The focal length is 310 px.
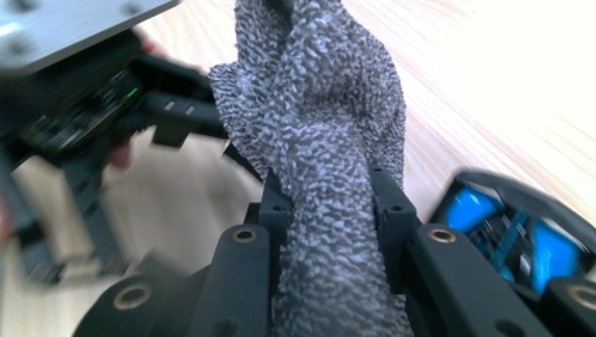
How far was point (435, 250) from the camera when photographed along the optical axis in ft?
0.210

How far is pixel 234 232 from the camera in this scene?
0.238ft

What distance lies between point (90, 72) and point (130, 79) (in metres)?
0.019

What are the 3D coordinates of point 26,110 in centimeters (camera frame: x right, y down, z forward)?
(-10.3, -2.2, 11.5)

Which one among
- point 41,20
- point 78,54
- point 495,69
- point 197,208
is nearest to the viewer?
point 41,20

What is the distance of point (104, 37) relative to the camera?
4.47 inches

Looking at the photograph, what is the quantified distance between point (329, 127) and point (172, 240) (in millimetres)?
151

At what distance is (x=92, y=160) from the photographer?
4.94 inches

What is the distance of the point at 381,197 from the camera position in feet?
0.265

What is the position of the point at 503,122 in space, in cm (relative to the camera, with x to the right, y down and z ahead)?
(14.6, -3.2, 21.4)

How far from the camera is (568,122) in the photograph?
208 mm

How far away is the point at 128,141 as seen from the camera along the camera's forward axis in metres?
0.154

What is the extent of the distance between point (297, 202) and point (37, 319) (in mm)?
194

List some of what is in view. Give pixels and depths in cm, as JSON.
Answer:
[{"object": "grey cloth", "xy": [316, 134], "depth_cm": 8.4}]

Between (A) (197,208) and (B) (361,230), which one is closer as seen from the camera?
(B) (361,230)

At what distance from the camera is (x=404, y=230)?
0.243ft

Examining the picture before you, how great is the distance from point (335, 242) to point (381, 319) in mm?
19

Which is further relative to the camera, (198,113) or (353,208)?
(198,113)
